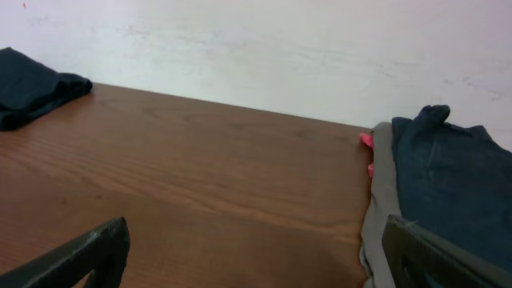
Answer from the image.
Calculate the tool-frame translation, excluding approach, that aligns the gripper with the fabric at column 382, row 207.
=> 16.1cm right; 13.7cm down
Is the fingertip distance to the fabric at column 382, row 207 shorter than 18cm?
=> No
